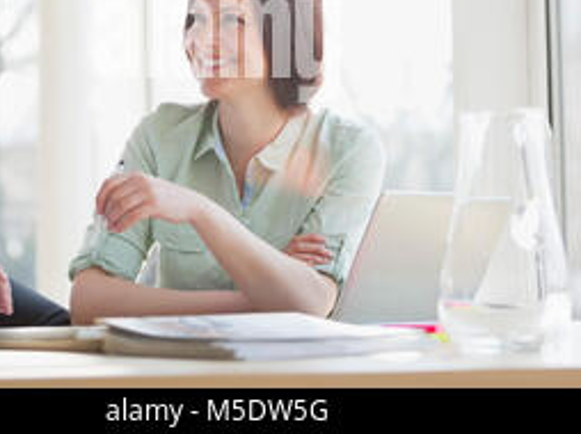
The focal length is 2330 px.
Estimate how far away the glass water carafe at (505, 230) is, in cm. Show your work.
Opposite edges: (489, 111), (508, 351)
Physical size ≈ 25.8 cm
Size in pixels = √((508 - 489)² + (351 - 111)²) = 241 px
Depth = focal length · physical size / size in pixels = 2330 · 25.8 / 241 = 249.4 cm
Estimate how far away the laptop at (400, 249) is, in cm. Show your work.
Opposite edges: (393, 191), (393, 322)
Physical size ≈ 19.0 cm
Size in pixels = 322 - 191 = 131 px
Depth = focal length · physical size / size in pixels = 2330 · 19.0 / 131 = 337.9 cm
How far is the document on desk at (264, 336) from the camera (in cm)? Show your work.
Opposite edges: (102, 336), (425, 336)
Physical size ≈ 34.5 cm
Size in pixels = 425 - 102 = 323 px
Depth = focal length · physical size / size in pixels = 2330 · 34.5 / 323 = 248.9 cm
